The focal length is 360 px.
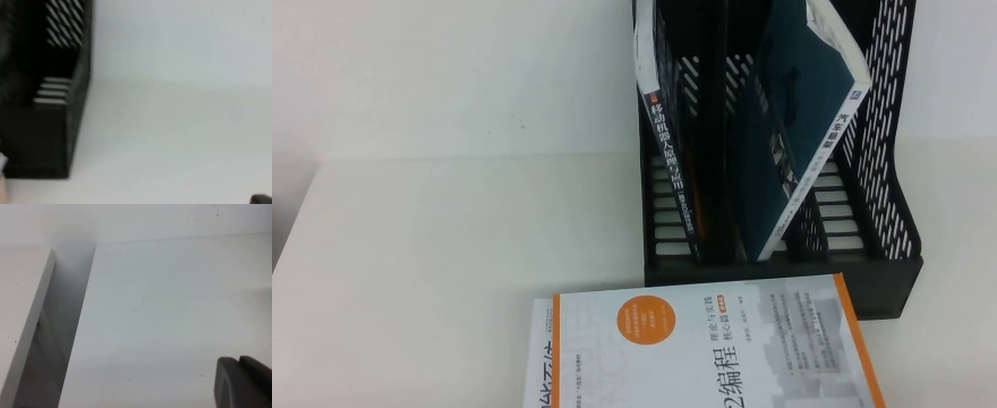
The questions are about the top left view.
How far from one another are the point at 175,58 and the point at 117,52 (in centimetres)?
9.8

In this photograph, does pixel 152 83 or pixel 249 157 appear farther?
pixel 152 83

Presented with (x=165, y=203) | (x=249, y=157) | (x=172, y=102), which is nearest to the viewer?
(x=165, y=203)

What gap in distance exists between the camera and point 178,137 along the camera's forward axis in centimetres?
47.2

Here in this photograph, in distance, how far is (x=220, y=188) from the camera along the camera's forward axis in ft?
1.280

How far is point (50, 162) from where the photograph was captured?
37.1 centimetres

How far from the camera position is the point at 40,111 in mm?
338

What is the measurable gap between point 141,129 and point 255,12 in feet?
0.861

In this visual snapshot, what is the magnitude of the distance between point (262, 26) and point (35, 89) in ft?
1.207

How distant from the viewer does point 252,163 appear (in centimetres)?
43.4

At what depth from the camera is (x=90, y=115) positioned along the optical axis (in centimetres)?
50.7

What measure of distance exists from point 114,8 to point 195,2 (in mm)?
125

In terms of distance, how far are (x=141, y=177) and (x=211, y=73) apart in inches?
11.18

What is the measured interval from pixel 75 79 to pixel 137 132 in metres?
0.128

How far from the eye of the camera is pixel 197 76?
0.619m

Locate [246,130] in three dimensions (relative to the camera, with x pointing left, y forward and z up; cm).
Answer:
(-15.4, 50.0, -4.0)

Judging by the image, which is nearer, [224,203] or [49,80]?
[224,203]

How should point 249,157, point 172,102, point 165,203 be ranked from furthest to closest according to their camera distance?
point 172,102, point 249,157, point 165,203

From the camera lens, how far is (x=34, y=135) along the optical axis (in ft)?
1.155

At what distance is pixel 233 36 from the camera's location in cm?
58.5

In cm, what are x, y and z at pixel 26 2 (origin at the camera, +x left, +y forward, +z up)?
(15.6, 52.2, 14.2)

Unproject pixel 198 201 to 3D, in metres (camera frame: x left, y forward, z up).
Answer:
(-0.066, 0.369, -0.105)
